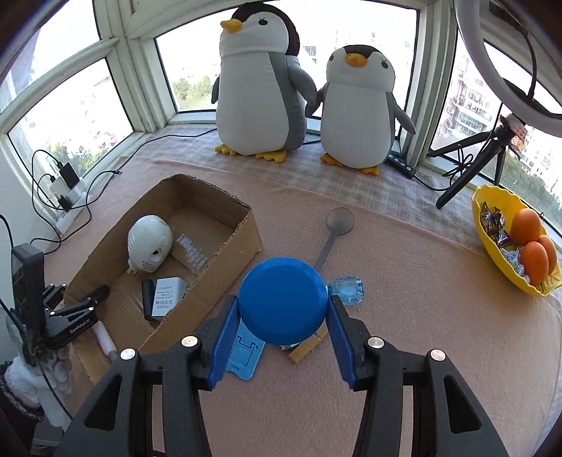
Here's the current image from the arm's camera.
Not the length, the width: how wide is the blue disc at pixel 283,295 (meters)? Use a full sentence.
The real width of the blue disc at pixel 283,295 is roughly 0.047 m.
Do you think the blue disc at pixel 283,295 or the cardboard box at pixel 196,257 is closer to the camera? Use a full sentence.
Looking at the blue disc at pixel 283,295 and the cardboard box at pixel 196,257, the camera sits closer to the blue disc.
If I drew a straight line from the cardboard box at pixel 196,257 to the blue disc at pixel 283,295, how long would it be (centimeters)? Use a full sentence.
The 3D distance between the cardboard box at pixel 196,257 and the blue disc at pixel 283,295 comes to 18.6 cm.
